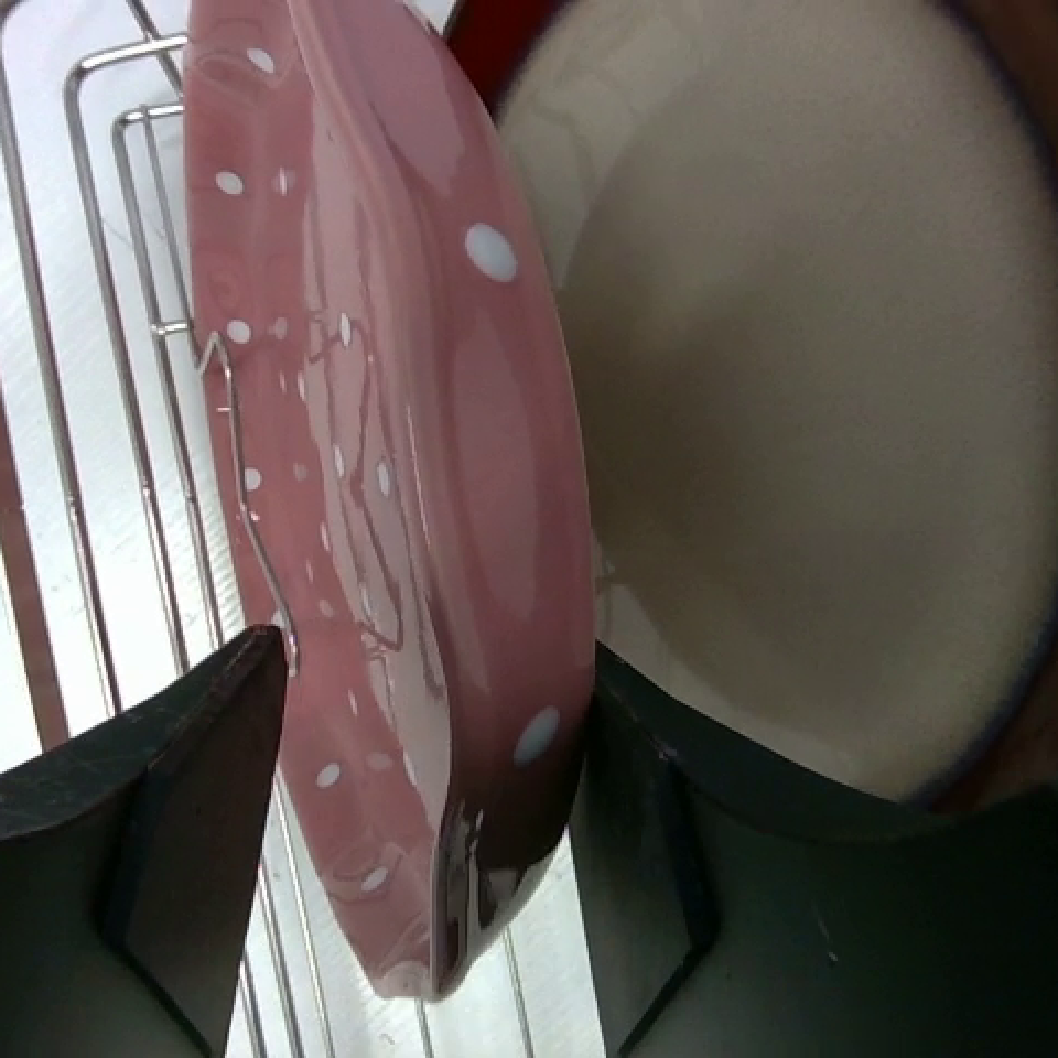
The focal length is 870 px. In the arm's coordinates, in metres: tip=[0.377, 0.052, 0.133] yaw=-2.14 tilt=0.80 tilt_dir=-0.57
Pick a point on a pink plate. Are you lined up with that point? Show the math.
Pink plate: at (369, 281)
Going straight down, the gripper lands at: (413, 647)
Offset right in the picture ≈ -0.005 m
Offset up in the picture ≈ 0.052 m
Picture right, in the arm's axes = (cos(yaw), sin(yaw)) = (cos(-2.14), sin(-2.14)) = (-0.539, -0.842)
Picture up, in the arm's axes = (-sin(yaw), cos(yaw)) = (0.842, -0.539)
Move = offset right × picture right + offset up × picture up = -0.005 × (-0.539, -0.842) + 0.052 × (0.842, -0.539) = (0.046, -0.024) m
Target = tip + move = (0.377, 0.052) + (0.046, -0.024) = (0.423, 0.028) m
Distance to move = √(0.046² + (-0.024)²) = 0.052 m
Lined up (within 0.02 m)? 0.052 ≥ 0.02, so no
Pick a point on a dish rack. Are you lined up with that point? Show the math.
Dish rack: at (300, 1001)
Going straight down, the gripper lands at: (413, 647)
Offset right in the picture ≈ -0.042 m
Offset up in the picture ≈ -0.147 m
Picture right, in the arm's axes = (cos(yaw), sin(yaw)) = (cos(-2.14), sin(-2.14)) = (-0.539, -0.842)
Picture up, in the arm's axes = (-sin(yaw), cos(yaw)) = (0.842, -0.539)
Move = offset right × picture right + offset up × picture up = -0.042 × (-0.539, -0.842) + (-0.147) × (0.842, -0.539) = (-0.101, 0.115) m
Target = tip + move = (0.377, 0.052) + (-0.101, 0.115) = (0.276, 0.167) m
Distance to move = √((-0.101)² + 0.115²) = 0.153 m
Lined up (within 0.02 m)? 0.153 ≥ 0.02, so no
